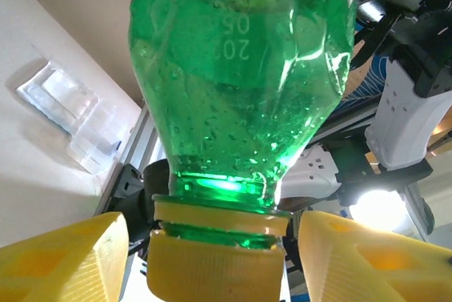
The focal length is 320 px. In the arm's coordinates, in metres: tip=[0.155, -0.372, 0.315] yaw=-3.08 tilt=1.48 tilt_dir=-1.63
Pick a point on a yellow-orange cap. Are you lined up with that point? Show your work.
Yellow-orange cap: pixel (190, 271)
Spot straight below the gripper: (212, 228)
Offset right in the picture ≈ -0.006 m
Offset up in the picture ≈ -0.015 m
Picture right, in the arm's axes = (cos(yaw), sin(yaw)) = (cos(-3.08), sin(-3.08)) = (-0.998, -0.062)
Picture up, in the arm's axes = (-sin(yaw), cos(yaw)) = (0.062, -0.998)
Move = offset right × picture right + offset up × picture up = -0.006 × (-0.998, -0.062) + (-0.015) × (0.062, -0.998) = (0.005, 0.015) m
Goal = tip + move = (0.155, -0.372) + (0.005, 0.015) = (0.160, -0.357) m
Length of the move = √(0.005² + 0.015²) = 0.016 m
Lined up (within 0.02 m)? 0.016 < 0.02, so yes
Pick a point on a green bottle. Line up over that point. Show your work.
Green bottle: pixel (243, 5)
Spot straight below the gripper: (212, 228)
Offset right in the picture ≈ -0.043 m, ignoring height (the point only appears right of the landing spot because of the viewpoint)
Offset up in the picture ≈ 0.019 m
Picture right, in the arm's axes = (cos(yaw), sin(yaw)) = (cos(-3.08), sin(-3.08)) = (-0.998, -0.062)
Picture up, in the arm's axes = (-sin(yaw), cos(yaw)) = (0.062, -0.998)
Move = offset right × picture right + offset up × picture up = -0.043 × (-0.998, -0.062) + 0.019 × (0.062, -0.998) = (0.044, -0.016) m
Goal = tip + move = (0.155, -0.372) + (0.044, -0.016) = (0.199, -0.388) m
Length of the move = √(0.044² + (-0.016)²) = 0.047 m
Lined up before moving (within 0.02 m)? 0.047 ≥ 0.02, so no
